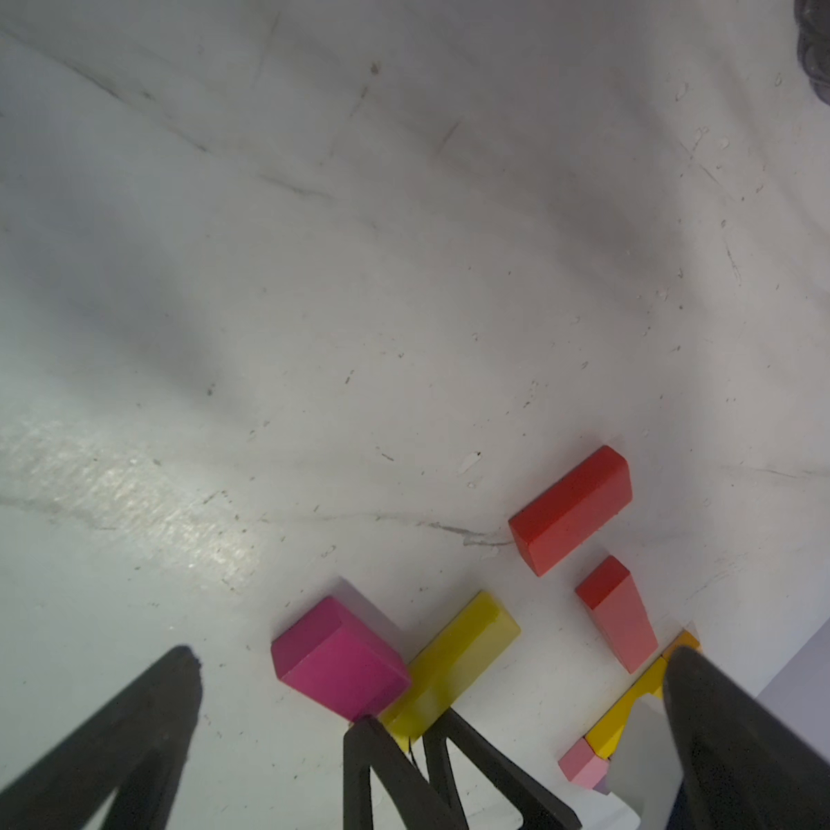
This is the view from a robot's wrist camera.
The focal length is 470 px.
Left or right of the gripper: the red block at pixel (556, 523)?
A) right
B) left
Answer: A) right
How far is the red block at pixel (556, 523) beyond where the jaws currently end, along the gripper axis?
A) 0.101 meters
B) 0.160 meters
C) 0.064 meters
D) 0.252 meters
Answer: A) 0.101 meters
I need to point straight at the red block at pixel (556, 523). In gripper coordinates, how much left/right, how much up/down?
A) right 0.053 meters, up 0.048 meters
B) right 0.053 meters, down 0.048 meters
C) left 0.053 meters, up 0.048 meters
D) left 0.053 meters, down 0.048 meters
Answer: B) right 0.053 meters, down 0.048 meters
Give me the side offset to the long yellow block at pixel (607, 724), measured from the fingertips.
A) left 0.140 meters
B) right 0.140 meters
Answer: B) right 0.140 meters
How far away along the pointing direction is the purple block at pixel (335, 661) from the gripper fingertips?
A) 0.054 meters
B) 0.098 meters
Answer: A) 0.054 meters
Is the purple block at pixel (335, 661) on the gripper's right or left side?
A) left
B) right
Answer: A) left
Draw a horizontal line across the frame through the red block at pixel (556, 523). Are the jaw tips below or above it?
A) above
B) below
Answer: B) below
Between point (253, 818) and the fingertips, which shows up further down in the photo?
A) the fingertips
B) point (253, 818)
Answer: B) point (253, 818)
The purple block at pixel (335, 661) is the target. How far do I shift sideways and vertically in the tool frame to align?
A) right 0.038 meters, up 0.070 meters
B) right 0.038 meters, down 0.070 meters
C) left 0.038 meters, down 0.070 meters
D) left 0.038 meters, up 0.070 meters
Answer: C) left 0.038 meters, down 0.070 meters
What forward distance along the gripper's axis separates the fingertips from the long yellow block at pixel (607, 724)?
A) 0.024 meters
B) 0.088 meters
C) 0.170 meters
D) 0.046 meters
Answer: C) 0.170 meters
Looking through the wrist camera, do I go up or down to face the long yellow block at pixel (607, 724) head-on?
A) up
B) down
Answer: B) down
